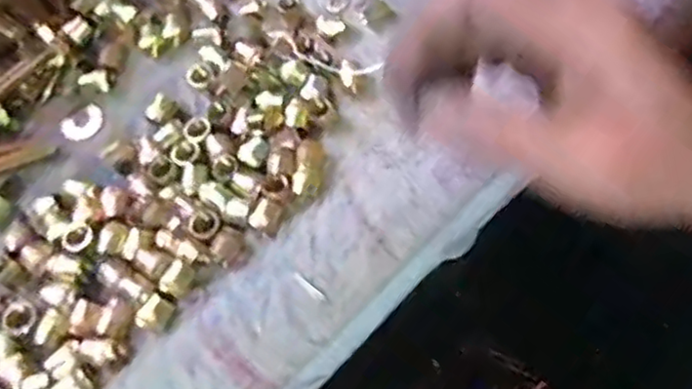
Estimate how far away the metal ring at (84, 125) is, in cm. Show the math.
Opposite edges: (61, 135), (102, 111)
Actual span ≈ 2.3 cm
Span in pixels = √((102 - 61)² + (135 - 111)²) = 48 px
Focal length ≈ 650 px
Distance from the camera = focal length · actual span / span in pixels = 650 · 2.3 / 48 = 31.1 cm
